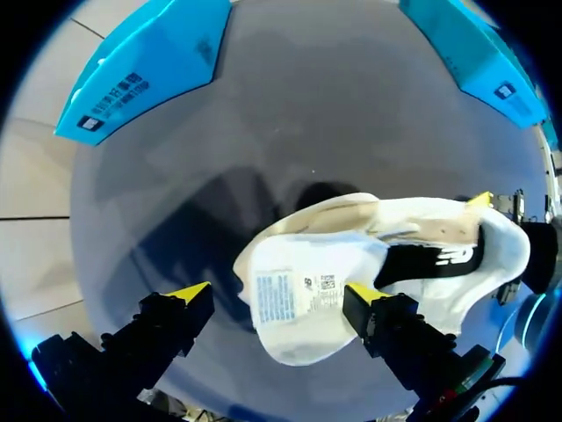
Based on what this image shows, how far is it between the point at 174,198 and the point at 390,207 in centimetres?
23.5

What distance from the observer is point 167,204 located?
0.212m

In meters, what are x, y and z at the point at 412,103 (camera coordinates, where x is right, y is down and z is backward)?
(0.171, -0.144, -0.160)

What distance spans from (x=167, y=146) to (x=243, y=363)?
326 millimetres

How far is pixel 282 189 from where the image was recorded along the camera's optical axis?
0.188 meters

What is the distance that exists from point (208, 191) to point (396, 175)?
8.31 inches

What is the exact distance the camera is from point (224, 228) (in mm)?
199

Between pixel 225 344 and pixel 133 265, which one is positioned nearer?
pixel 225 344

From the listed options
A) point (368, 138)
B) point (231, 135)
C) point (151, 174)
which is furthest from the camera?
point (151, 174)

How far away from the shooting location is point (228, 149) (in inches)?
7.77

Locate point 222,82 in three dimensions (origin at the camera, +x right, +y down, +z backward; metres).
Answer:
(-0.078, -0.183, -0.199)

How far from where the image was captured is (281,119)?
0.615 feet

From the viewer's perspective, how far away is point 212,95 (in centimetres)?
20.1

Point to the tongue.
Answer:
(294, 300)

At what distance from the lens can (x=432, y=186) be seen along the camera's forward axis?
16.1 cm

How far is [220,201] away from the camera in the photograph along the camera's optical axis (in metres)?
0.199

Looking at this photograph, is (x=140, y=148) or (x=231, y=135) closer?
(x=231, y=135)

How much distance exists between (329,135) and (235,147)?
0.104 m
